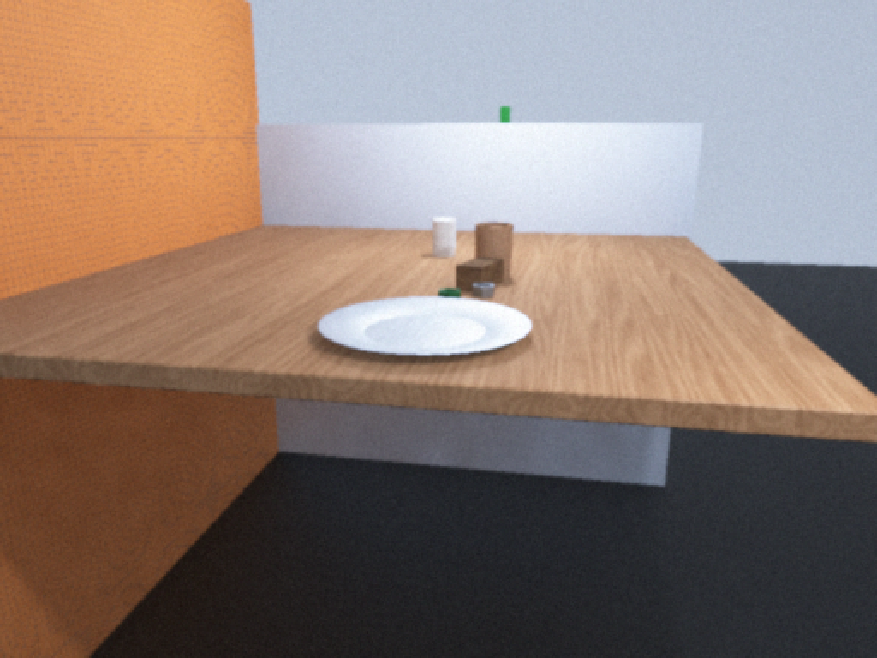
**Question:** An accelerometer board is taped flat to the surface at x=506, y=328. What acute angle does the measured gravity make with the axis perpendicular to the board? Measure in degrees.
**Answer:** 9

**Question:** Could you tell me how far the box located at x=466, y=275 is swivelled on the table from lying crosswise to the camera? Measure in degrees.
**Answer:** 62

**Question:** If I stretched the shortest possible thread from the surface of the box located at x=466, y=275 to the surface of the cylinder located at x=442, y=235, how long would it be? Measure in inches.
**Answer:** 8.9

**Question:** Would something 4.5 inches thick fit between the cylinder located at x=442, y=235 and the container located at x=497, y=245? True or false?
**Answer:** True

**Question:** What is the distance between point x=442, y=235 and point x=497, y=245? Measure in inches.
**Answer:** 9.5

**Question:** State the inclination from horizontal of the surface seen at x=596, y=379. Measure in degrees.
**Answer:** 0

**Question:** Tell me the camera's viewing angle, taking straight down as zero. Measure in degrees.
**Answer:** 74

